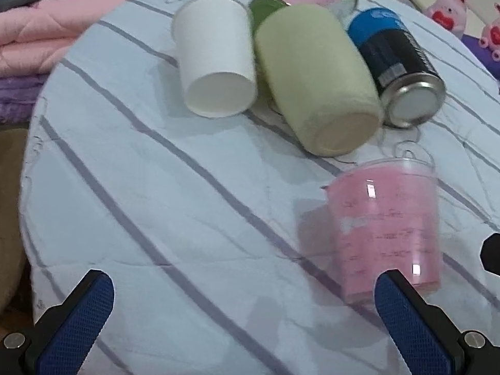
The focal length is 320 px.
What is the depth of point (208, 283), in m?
0.174
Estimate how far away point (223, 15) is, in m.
0.226
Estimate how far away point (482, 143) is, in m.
0.249
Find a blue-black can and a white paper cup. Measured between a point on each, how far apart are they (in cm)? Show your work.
Blue-black can: at (410, 85), depth ≈ 21.1 cm
White paper cup: at (213, 27), depth ≈ 22.0 cm
Offset across the image ≈ 15.6 cm
Depth offset = 22.0 − 21.1 = 0.9 cm
Distance = √(offset across the image² + depth offset²) = √(15.6² + 0.9²) = 15.6 cm
